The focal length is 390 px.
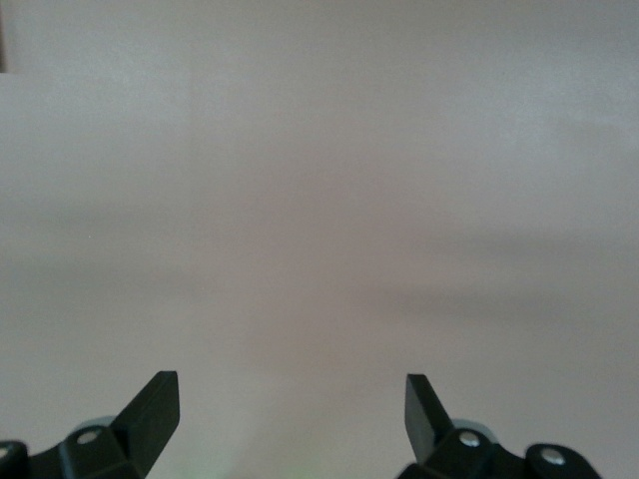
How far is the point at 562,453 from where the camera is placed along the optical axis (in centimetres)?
9.4

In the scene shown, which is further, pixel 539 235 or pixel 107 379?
pixel 107 379

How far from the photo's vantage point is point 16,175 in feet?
1.679

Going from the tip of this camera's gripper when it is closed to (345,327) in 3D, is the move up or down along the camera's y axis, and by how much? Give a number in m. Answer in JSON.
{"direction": "down", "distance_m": 0.066}

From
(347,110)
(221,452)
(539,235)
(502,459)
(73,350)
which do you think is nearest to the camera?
(502,459)

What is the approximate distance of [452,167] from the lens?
501mm

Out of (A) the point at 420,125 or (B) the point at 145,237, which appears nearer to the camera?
(A) the point at 420,125

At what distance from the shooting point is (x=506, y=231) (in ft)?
1.707

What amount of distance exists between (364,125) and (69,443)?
1.484ft

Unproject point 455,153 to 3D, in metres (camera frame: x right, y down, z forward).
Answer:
(0.172, -0.113, 0.496)

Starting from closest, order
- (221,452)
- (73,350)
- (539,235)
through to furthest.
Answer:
(539,235), (73,350), (221,452)

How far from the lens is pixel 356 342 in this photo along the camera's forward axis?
564mm

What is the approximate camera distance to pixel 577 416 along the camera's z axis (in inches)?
23.19

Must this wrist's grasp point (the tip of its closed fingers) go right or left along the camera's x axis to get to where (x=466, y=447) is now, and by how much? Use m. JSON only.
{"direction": "right", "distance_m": 0.049}

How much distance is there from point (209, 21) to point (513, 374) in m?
0.638

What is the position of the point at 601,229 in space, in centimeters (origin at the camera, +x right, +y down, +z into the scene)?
(37.8, -1.6, 51.7)

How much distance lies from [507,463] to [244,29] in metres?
0.502

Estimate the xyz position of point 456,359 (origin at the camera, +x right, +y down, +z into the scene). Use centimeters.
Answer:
(19.9, 17.5, 56.8)

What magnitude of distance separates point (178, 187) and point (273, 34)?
227mm

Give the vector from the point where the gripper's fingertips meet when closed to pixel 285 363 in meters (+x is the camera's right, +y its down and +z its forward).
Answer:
(-0.044, 0.123, 0.411)

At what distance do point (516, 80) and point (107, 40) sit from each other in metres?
0.507

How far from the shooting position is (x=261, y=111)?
487 mm

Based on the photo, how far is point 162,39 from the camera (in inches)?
18.44

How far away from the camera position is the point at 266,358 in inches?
22.54

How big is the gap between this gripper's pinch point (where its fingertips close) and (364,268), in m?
0.380

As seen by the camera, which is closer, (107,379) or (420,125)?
(420,125)

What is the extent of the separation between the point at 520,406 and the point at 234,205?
1.716 ft
